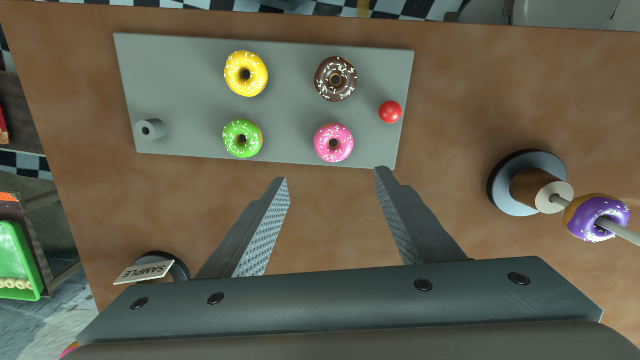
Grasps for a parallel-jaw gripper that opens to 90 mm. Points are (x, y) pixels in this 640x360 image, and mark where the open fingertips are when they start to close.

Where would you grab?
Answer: [[378, 129], [397, 90]]

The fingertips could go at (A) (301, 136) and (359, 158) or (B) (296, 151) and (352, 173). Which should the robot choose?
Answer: A

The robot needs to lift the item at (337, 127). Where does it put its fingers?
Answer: [[306, 141], [361, 139]]

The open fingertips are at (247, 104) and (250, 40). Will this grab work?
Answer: Yes

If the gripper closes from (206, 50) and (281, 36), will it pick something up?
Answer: No

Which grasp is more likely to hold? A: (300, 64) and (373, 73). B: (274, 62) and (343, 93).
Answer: A

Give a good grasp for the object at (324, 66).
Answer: [[307, 67], [362, 91]]

